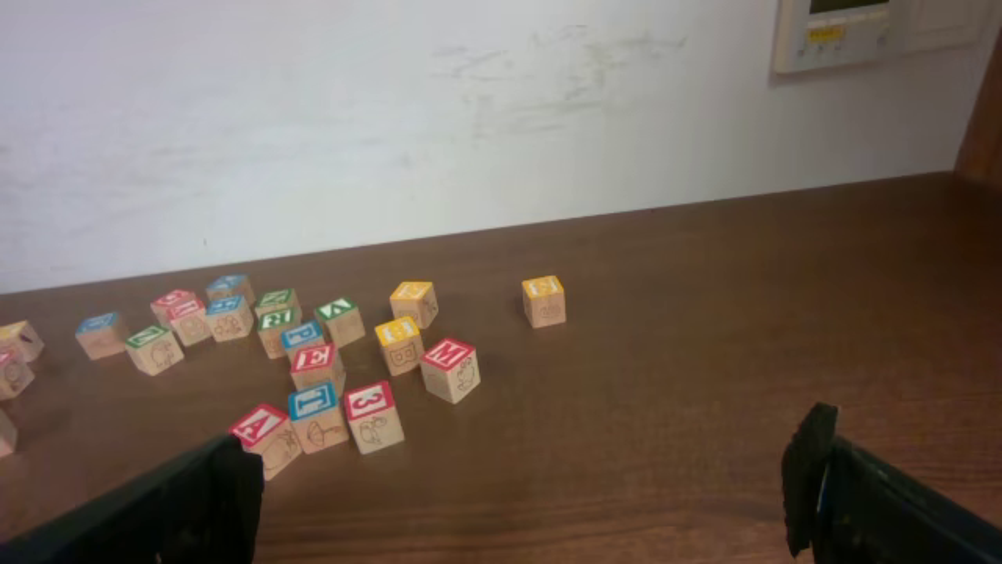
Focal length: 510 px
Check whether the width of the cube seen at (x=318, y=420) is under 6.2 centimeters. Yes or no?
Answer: yes
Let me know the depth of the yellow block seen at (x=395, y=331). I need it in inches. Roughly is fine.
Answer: 16 inches
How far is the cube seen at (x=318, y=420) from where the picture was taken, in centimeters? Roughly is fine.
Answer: 33 centimeters
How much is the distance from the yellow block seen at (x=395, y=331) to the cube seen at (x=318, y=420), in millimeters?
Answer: 96 millimeters
